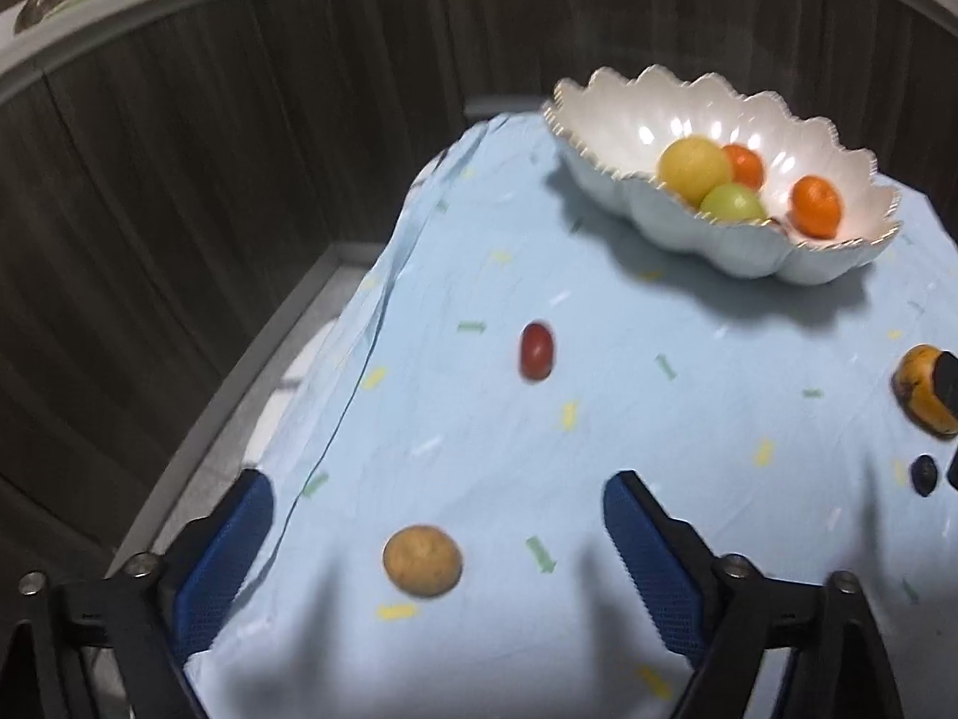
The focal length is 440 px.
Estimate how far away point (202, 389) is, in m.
0.751
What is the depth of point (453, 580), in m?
0.144
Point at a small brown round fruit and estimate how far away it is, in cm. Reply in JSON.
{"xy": [422, 560], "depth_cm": 14.2}
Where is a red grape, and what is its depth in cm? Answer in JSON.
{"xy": [537, 351], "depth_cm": 20.2}
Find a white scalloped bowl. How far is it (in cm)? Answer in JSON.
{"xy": [623, 200], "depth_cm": 23.0}
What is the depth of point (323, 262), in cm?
104.5
